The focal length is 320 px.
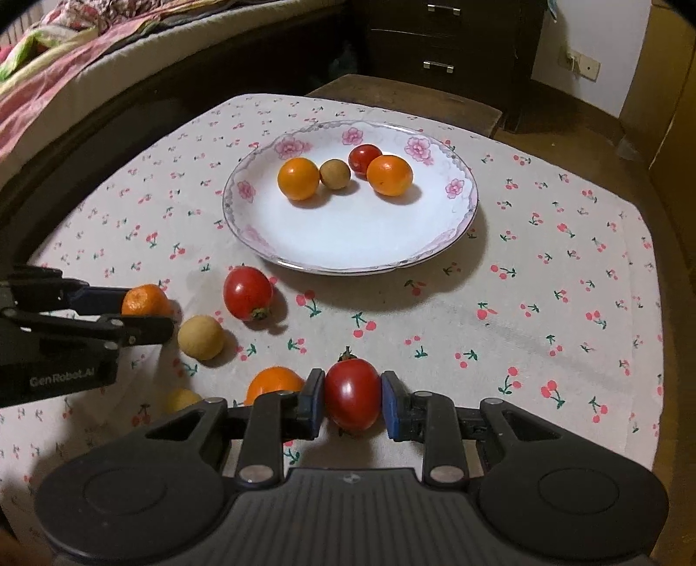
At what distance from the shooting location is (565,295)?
200 mm

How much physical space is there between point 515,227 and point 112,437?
33.7 centimetres

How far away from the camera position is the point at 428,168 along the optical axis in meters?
0.26

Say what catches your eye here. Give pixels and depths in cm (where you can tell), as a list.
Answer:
- dark dresser (439, 39): 70.3 cm
- bed (65, 56)
- red tomato (352, 394): 13.2 cm
- white flowered plate (435, 244): 19.0 cm
- small yellow fruit (182, 399)

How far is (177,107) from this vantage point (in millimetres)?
405

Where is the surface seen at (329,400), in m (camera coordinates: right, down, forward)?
(-0.010, 0.042, 0.136)

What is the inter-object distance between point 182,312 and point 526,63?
1037 mm

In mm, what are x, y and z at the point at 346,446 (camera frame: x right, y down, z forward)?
(-2, 75, 158)

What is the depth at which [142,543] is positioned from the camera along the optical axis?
32 mm

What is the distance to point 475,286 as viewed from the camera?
20.9 cm

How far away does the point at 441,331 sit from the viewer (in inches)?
7.55

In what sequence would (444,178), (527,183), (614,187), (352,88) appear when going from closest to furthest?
(444,178)
(527,183)
(352,88)
(614,187)

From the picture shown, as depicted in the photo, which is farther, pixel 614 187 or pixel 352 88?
pixel 614 187

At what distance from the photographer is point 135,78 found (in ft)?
1.01

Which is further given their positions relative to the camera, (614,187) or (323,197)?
(614,187)

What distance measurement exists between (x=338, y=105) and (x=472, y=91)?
0.72 m

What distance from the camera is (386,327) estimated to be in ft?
0.64

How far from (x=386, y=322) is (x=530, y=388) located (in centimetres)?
9.8
